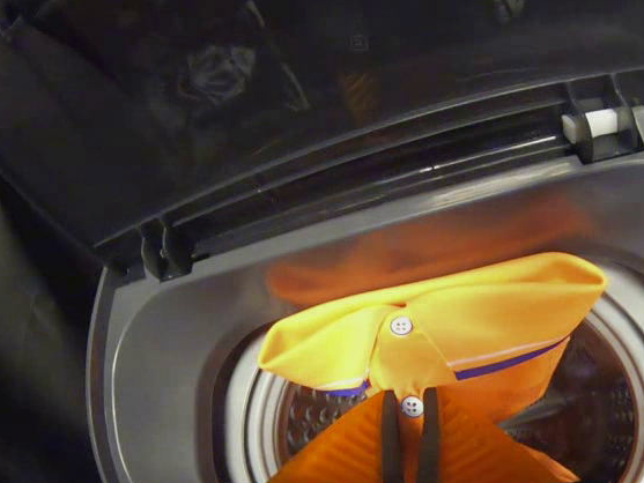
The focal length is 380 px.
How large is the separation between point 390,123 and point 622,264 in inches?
5.50

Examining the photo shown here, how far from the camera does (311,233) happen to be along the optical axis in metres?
0.171

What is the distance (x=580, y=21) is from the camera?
0.314 ft

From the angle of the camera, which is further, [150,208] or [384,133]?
[150,208]

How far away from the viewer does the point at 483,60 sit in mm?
122

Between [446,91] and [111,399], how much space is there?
0.249m

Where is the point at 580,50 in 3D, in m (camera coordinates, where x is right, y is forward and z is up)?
(0.096, 0.105, 0.090)

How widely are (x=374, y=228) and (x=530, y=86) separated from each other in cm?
9.4

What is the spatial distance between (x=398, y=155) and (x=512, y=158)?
0.163ft

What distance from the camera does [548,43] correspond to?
10.8 centimetres

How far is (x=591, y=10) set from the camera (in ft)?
0.297

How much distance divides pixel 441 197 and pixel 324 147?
0.057 m

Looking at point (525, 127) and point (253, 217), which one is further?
point (253, 217)

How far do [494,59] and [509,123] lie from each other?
33mm

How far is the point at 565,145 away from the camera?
128 mm

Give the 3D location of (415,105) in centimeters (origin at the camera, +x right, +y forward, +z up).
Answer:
(3.6, 14.2, 6.4)

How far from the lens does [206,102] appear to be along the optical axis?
155mm

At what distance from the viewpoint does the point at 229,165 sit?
176 mm

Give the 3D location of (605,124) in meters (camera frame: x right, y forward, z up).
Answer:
(0.112, 0.115, 0.057)

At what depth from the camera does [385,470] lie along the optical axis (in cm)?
8.4
